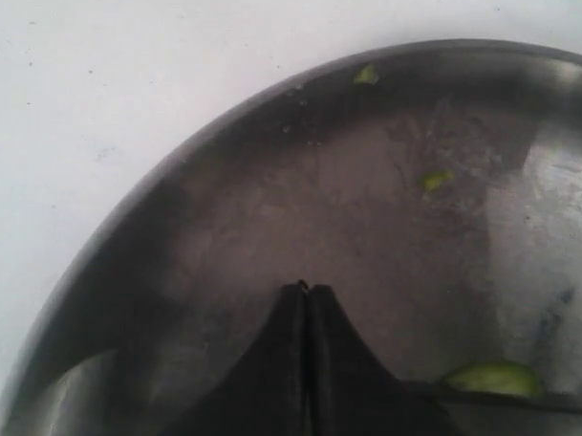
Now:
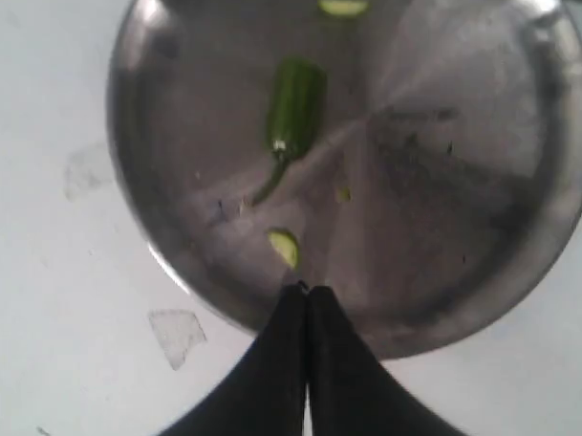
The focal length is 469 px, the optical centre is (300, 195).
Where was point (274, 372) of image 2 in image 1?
on the gripper
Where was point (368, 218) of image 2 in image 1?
out of view
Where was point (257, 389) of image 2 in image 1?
on the gripper
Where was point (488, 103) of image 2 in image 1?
out of view
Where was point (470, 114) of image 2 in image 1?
out of view
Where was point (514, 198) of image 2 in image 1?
out of view
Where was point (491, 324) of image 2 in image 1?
out of view
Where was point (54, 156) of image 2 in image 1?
out of view
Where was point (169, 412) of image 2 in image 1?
out of view
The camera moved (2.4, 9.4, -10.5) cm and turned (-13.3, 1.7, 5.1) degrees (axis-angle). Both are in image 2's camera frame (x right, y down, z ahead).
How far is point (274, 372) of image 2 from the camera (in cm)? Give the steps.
Same point in image 1: it moves with the camera, so can't triangulate
Depth ≈ 7.8 cm
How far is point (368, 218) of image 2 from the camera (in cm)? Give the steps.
Same point in image 1: out of view, so can't triangulate
Depth ≈ 25.0 cm
